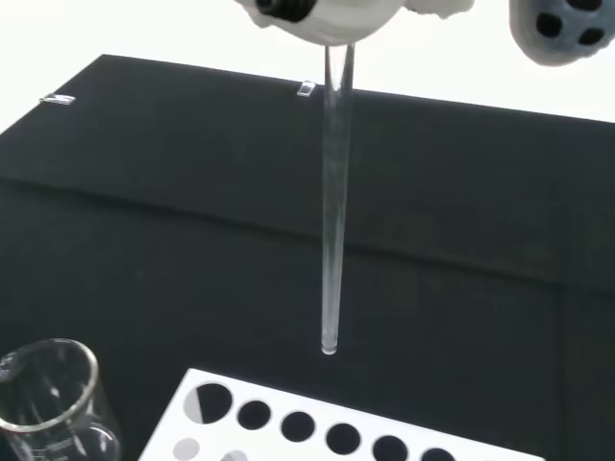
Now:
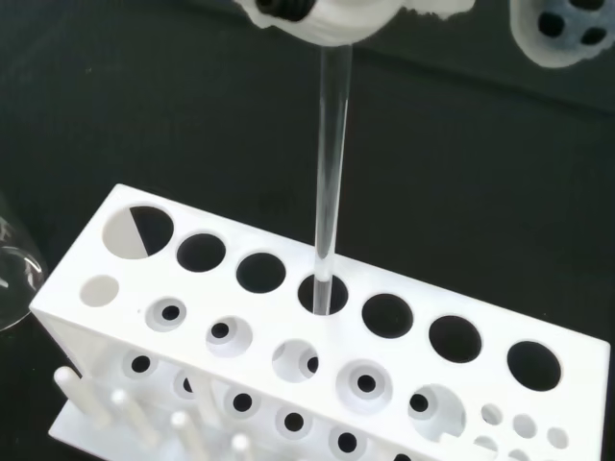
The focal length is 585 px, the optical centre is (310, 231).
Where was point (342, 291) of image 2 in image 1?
[357, 436]
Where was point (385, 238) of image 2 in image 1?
[383, 392]
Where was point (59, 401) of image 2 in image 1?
out of view
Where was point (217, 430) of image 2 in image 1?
out of view
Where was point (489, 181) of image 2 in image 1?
[457, 341]
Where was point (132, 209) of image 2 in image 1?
[199, 386]
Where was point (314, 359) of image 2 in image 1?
out of view
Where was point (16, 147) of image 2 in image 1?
[89, 341]
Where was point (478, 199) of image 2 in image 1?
[450, 355]
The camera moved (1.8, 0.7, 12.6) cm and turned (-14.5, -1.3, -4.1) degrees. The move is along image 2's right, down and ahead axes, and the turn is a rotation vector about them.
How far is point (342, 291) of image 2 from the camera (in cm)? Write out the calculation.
Match in image 1: (357, 436)
Lens distortion: small
Corrected for the turn = (357, 436) rotated by (14.5, 1.3, 4.1) degrees = (359, 284)
Parallax in x = 359 - 342 = 17 px
Pixels from centre = 359 - 310 = 49 px
Depth = (focal length * move right - pixels from centre * move ahead) / parallax = (585 * 1.8 - 49 * 12.6) / 17 = (1053 - 617.4) / 17 = 435.6 / 17 = 25.6 cm
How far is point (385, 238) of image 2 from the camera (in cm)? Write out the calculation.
Match in image 1: (383, 392)
Lens distortion: small
Corrected for the turn = (383, 392) rotated by (14.5, 1.3, 4.1) degrees = (388, 245)
Parallax in y = 245 - 238 = 7 px, too small to triangulate
Depth: about 37.3 cm
